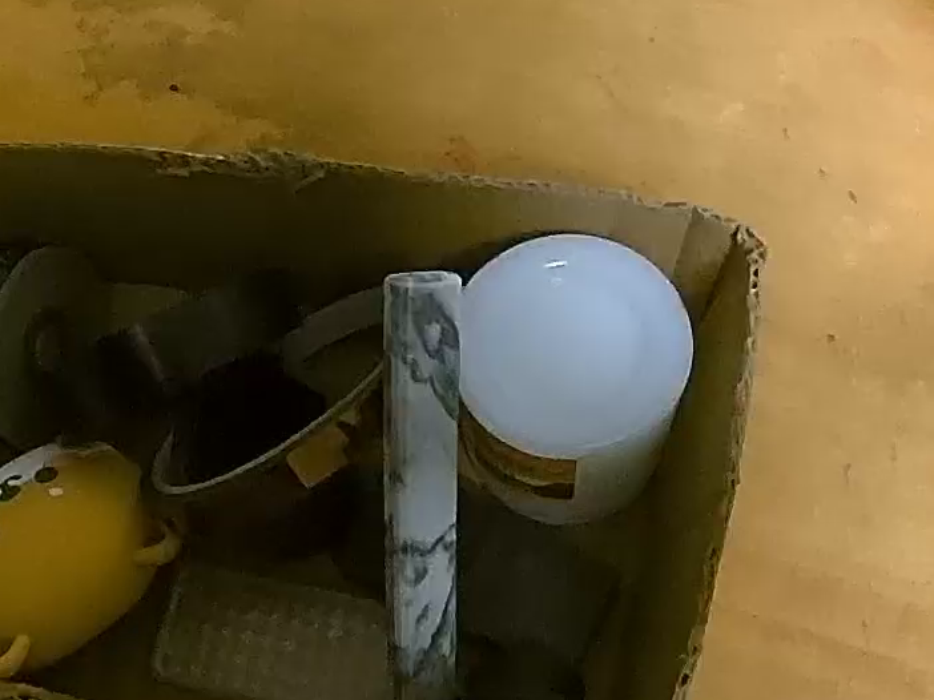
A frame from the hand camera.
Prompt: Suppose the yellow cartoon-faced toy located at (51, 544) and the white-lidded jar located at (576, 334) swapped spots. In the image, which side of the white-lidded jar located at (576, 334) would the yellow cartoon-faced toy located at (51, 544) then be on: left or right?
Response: right

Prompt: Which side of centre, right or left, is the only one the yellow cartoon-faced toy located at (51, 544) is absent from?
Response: right

